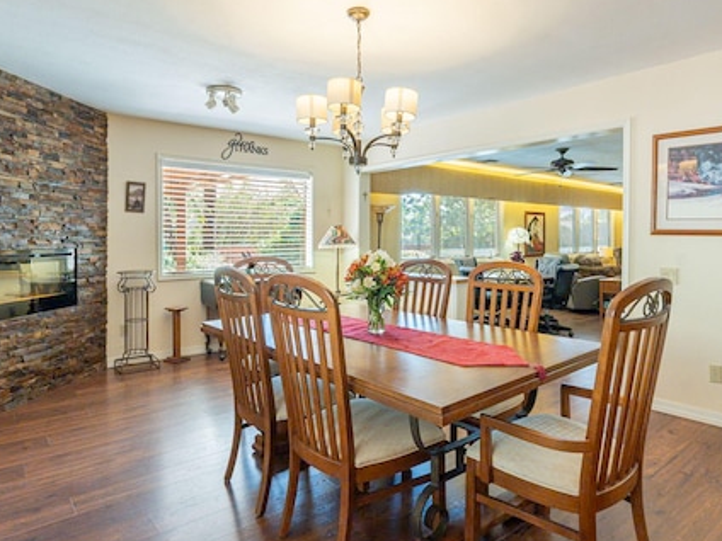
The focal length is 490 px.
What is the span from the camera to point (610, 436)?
1530mm

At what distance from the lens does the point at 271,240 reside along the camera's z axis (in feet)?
19.1

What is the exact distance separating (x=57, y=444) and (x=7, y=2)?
8.18 ft

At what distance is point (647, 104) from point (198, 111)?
12.5 ft

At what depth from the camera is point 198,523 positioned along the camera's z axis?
2219 mm

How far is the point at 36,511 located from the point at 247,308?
4.52 ft

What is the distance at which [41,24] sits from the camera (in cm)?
275

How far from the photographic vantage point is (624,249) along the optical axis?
11.7 ft

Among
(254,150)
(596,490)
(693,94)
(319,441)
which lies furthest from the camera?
(254,150)

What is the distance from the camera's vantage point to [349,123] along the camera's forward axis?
2549 millimetres

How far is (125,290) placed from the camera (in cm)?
486

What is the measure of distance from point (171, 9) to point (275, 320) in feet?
5.95

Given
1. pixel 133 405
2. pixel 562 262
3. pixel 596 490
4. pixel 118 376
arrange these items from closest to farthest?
pixel 596 490 < pixel 133 405 < pixel 118 376 < pixel 562 262

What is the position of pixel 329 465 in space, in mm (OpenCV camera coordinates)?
(-114, 727, 1870)

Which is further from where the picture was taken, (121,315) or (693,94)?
(121,315)

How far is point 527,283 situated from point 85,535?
2.44m

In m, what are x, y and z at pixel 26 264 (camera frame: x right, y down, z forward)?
(-2.58, -0.06, 3.87)

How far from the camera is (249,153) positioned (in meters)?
5.58

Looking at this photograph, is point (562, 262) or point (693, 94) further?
point (562, 262)

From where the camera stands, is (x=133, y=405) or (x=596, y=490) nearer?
(x=596, y=490)

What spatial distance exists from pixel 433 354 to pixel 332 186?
14.7 feet

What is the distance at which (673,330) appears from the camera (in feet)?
11.0

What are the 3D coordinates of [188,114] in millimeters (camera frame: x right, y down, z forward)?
(-1666, -1520, 4707)
